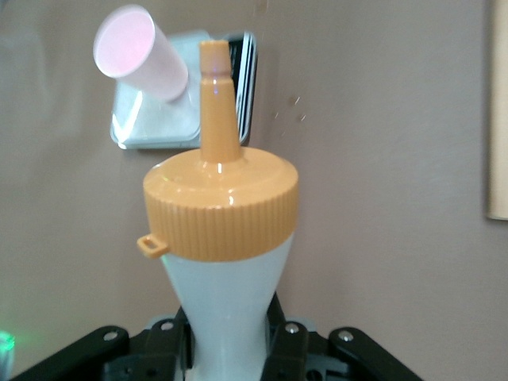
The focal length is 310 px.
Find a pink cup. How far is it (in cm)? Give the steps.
Location: (132, 51)
Edges: (113, 77), (166, 39)
Span in pixels = √((166 − 113)² + (77 − 39)²) = 65 px
Real span ≈ 7.2 cm
Depth = focal length × real span ÷ span in pixels = 310 × 7.2 ÷ 65 = 34.3 cm
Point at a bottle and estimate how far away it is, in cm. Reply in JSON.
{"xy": [221, 200], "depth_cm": 8.4}
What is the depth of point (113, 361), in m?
0.104
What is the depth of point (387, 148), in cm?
32.8
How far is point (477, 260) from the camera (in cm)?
28.3
